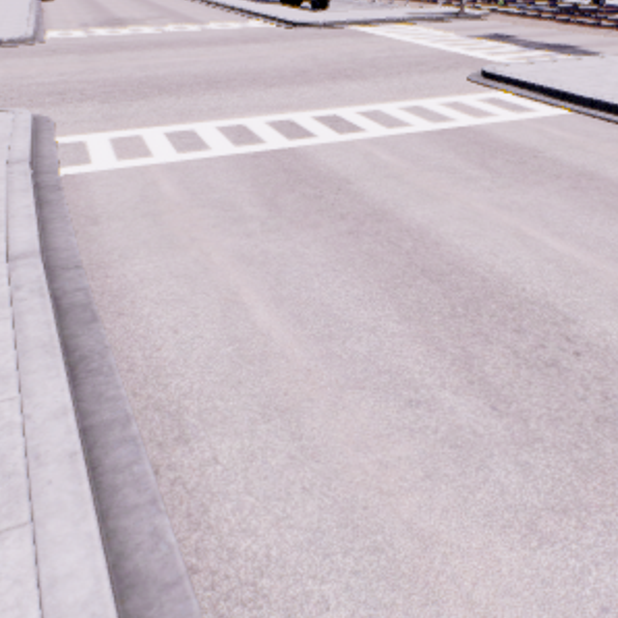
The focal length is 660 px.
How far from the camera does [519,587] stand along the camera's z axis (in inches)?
143

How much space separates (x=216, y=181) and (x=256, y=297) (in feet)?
14.1

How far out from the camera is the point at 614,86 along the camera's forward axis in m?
15.4

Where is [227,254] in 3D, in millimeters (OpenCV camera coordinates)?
(-946, -658, 8197)

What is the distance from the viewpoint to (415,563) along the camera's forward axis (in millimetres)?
3858

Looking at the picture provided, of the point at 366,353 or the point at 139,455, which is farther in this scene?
the point at 366,353

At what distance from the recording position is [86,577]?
3.64 metres

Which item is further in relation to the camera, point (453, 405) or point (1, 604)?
point (453, 405)

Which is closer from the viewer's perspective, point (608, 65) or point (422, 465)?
point (422, 465)

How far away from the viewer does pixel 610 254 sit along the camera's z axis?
297 inches

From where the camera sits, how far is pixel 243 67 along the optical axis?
71.3ft

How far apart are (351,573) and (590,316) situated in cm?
382

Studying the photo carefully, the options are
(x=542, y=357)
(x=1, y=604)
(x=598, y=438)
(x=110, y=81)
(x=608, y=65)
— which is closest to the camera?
(x=1, y=604)

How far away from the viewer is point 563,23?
29985mm

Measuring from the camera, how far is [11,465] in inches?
179

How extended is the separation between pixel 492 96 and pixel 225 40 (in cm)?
1592

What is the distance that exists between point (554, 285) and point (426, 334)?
5.86ft

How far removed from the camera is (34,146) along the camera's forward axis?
13.1 metres

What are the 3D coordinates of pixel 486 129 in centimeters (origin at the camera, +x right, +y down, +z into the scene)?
(363, -362, 1318)

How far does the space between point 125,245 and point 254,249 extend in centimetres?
165

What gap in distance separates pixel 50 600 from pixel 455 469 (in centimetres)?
257

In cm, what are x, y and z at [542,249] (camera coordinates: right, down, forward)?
(284, -71, 777)

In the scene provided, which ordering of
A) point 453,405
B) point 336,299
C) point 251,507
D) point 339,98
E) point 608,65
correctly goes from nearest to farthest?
point 251,507, point 453,405, point 336,299, point 339,98, point 608,65
